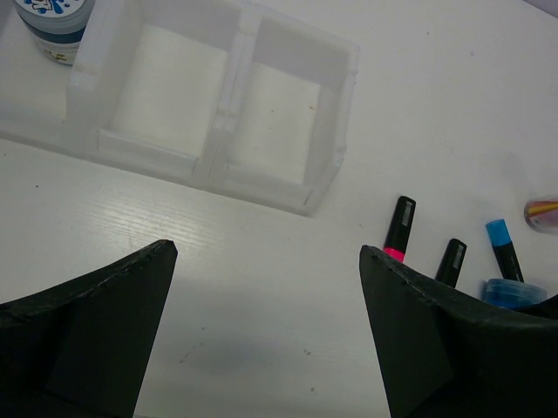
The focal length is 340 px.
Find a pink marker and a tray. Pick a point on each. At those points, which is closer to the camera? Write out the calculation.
Pink marker: pixel (400, 228), depth ≈ 42.1 cm
Tray: pixel (228, 114), depth ≈ 31.1 cm
Depths: 31.1 < 42.1
Closer to the camera: tray
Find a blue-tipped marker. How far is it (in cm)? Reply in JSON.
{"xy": [505, 248], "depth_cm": 46.2}
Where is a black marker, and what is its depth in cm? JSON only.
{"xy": [451, 259], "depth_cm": 43.7}
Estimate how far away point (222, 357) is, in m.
0.35
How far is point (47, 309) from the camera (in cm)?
7.4
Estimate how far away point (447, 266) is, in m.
0.43
